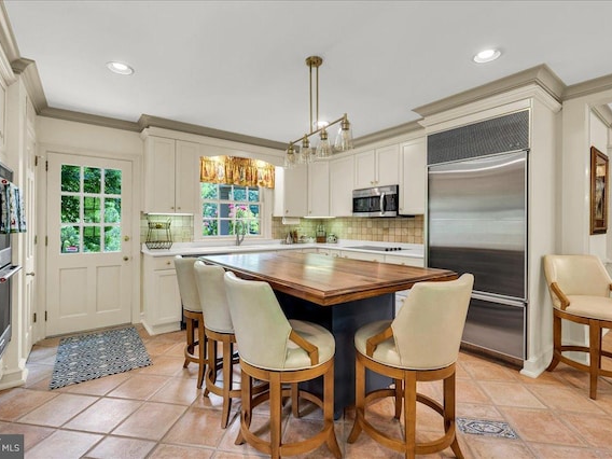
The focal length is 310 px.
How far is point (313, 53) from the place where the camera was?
89.2 inches

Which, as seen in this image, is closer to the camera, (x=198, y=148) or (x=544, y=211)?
(x=544, y=211)

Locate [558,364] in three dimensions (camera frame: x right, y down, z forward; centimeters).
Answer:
(226, 122, 289)

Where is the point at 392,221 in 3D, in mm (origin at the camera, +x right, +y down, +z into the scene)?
(1245, -116, 4557)

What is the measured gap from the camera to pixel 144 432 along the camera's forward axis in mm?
1841

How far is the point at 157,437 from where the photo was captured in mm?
1799

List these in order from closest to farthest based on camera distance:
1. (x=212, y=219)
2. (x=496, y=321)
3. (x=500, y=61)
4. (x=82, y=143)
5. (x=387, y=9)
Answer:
(x=387, y=9)
(x=500, y=61)
(x=496, y=321)
(x=82, y=143)
(x=212, y=219)

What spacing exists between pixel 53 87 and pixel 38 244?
162cm

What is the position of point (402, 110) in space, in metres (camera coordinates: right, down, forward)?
(1.05, -1.30, 3.46)

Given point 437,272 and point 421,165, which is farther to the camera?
point 421,165

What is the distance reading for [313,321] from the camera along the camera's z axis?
2103mm

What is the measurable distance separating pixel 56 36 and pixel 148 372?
259 cm

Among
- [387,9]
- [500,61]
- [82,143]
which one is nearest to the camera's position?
[387,9]

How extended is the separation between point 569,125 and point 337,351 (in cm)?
289

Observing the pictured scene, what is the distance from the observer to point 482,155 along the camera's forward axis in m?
2.91

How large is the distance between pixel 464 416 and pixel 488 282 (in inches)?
49.8

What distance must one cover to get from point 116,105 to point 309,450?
3.54 metres

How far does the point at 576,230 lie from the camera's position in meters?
2.87

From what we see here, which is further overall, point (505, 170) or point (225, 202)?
point (225, 202)

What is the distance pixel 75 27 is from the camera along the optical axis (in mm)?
1941

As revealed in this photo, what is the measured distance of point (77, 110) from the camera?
3354 mm

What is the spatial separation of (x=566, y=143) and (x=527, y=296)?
143 cm

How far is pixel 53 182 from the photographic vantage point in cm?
334
